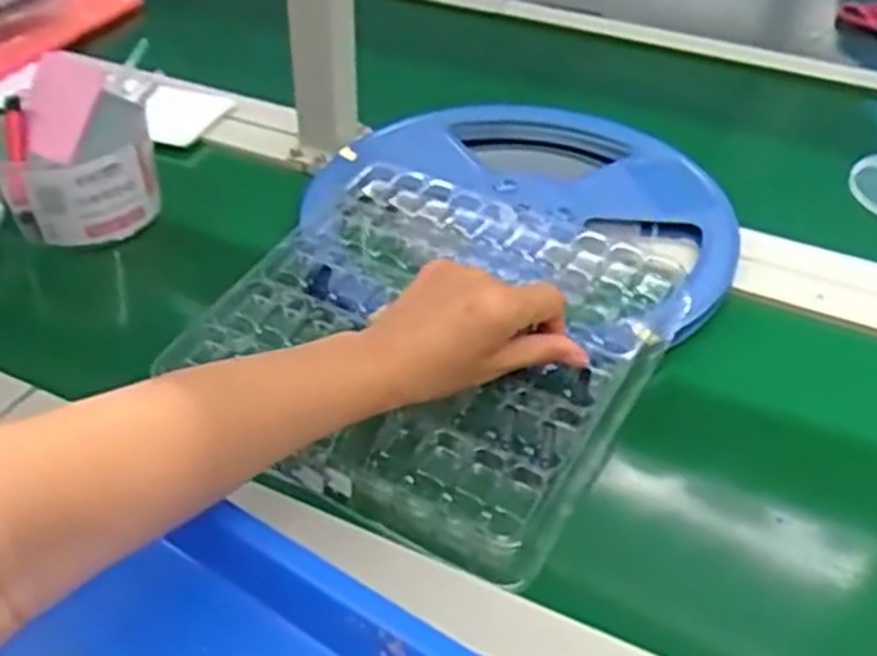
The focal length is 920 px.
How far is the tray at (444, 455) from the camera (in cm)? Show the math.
Endpoints: (242, 277), (600, 472)
Real size ≈ 25.7 cm
Size in pixels = √((600 - 242)² + (472 - 277)²) = 408 px
Depth = focal length × real size / size in pixels = 920 × 25.7 / 408 = 58.0 cm
